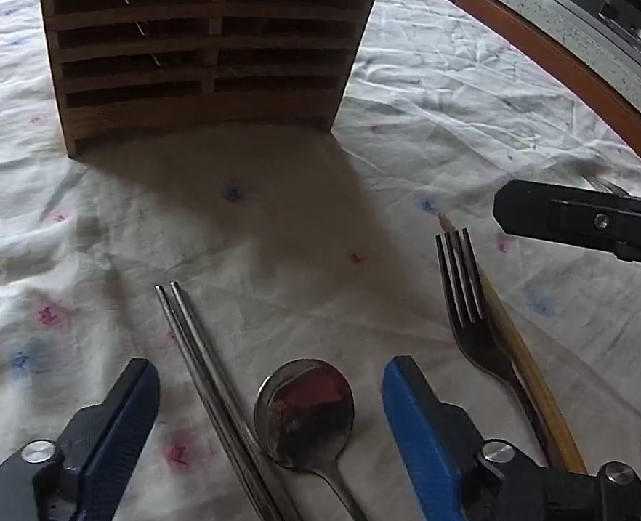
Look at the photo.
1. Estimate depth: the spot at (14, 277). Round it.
around 14 centimeters
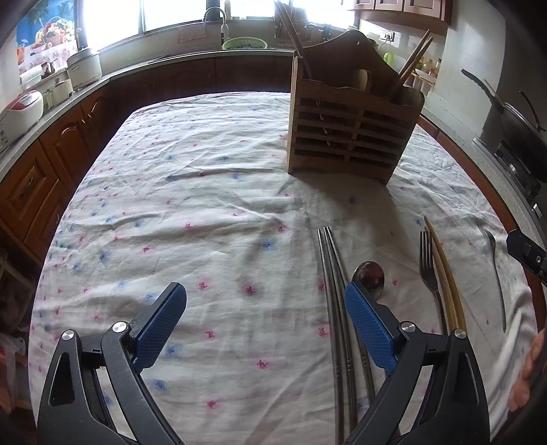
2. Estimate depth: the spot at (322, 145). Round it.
around 22 centimeters
